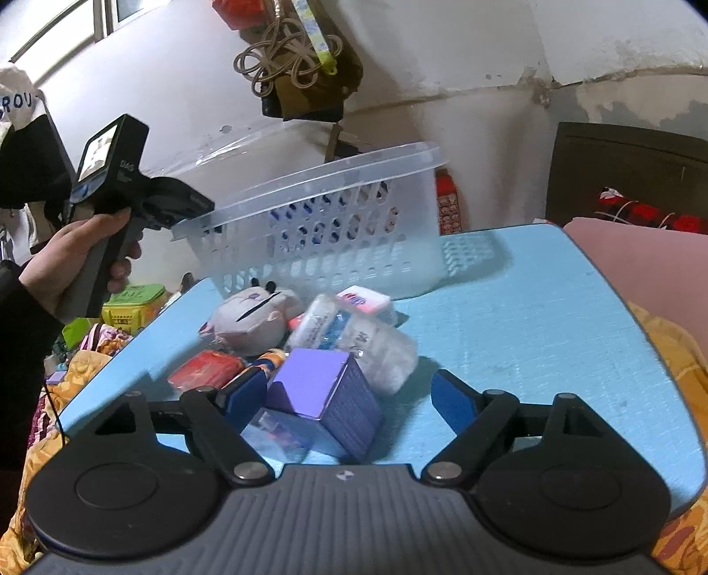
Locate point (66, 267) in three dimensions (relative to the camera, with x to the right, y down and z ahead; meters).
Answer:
(-0.224, -0.022, 0.190)

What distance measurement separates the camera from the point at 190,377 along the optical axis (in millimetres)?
242

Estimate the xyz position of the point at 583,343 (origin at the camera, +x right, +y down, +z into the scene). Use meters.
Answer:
(0.168, 0.034, 0.193)

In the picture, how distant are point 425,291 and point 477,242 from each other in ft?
0.436

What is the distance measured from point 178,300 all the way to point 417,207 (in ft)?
1.443

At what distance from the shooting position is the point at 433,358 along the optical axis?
0.230 meters

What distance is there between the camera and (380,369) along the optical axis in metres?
0.187

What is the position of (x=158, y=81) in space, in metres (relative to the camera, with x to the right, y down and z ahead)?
(-0.662, -0.743, 0.828)

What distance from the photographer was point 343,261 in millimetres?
295

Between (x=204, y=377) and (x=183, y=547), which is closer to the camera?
(x=183, y=547)

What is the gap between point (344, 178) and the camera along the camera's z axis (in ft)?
0.789

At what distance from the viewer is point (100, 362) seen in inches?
31.39

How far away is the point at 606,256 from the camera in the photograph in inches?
23.12

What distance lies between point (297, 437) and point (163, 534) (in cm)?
14.0

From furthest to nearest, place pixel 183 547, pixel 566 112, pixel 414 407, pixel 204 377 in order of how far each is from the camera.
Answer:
pixel 566 112
pixel 204 377
pixel 414 407
pixel 183 547

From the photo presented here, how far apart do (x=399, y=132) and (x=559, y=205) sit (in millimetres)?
638

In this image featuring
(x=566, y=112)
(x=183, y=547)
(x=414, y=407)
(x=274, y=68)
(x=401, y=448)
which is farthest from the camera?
(x=566, y=112)

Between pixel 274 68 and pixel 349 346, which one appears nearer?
pixel 349 346

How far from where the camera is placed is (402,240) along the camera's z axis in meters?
0.276

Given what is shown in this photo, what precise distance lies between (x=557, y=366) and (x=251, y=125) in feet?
3.495

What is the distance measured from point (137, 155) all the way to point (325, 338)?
0.234 meters

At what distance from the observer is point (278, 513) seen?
4.4 cm

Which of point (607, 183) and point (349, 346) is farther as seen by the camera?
point (607, 183)
